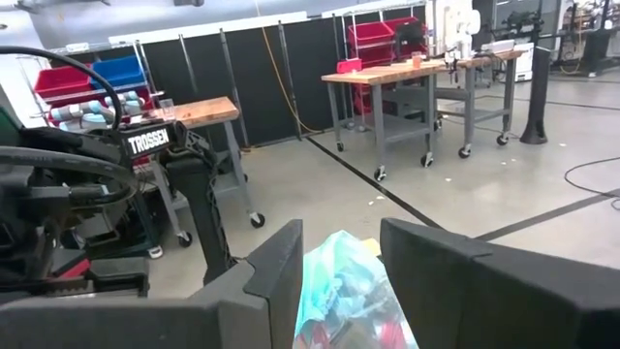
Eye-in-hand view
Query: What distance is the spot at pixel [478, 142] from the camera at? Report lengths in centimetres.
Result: It's 358.4 centimetres away.
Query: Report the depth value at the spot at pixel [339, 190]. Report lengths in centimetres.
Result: 304.6 centimetres or so.
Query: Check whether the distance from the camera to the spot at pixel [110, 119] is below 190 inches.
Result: yep
